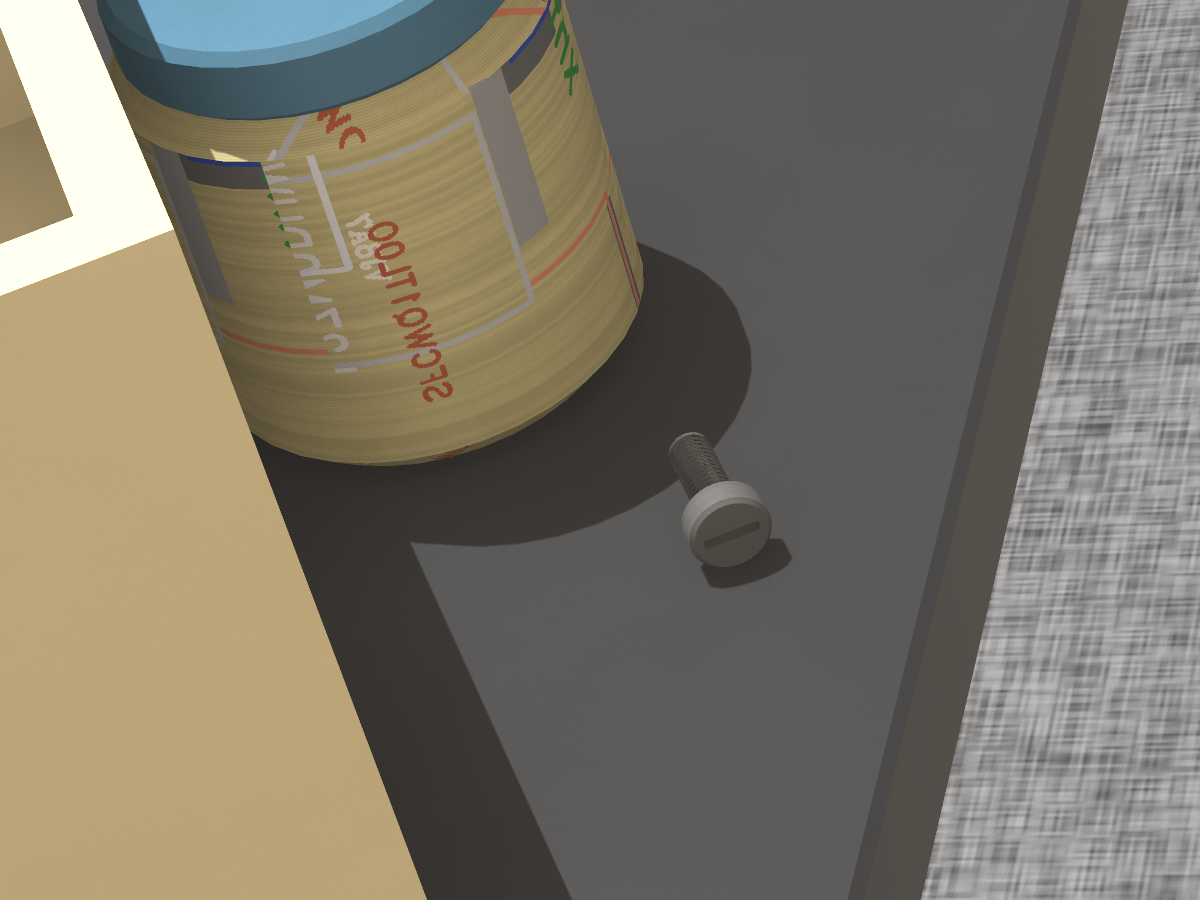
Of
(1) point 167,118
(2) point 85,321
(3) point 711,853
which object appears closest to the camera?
(2) point 85,321

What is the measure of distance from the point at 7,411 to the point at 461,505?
0.992ft

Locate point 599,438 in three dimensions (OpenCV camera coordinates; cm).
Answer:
(0.0, -0.2, 83.1)

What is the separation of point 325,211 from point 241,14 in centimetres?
3.8

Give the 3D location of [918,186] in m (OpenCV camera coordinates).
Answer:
(0.061, -0.051, 0.867)

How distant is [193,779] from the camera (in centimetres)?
56.6

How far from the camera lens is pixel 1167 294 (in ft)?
6.160

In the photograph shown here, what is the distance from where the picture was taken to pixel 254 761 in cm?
56.7

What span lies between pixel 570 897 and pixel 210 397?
224mm

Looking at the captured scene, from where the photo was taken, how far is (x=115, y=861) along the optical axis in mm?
569

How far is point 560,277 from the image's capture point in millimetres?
822

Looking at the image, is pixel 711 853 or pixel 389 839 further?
pixel 711 853

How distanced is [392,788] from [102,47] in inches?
10.38

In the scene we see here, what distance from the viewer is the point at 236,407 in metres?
0.536

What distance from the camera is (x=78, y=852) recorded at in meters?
0.567

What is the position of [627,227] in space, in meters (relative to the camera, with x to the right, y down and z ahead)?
(0.005, -0.042, 0.847)

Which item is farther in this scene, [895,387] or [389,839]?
[895,387]

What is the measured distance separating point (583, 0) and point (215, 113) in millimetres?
173

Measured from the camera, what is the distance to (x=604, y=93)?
91.8cm

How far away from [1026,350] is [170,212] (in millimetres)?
163

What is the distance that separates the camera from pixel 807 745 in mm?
754

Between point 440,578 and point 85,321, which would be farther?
point 440,578

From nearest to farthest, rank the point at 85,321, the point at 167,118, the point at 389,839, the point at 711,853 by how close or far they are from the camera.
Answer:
1. the point at 85,321
2. the point at 389,839
3. the point at 711,853
4. the point at 167,118
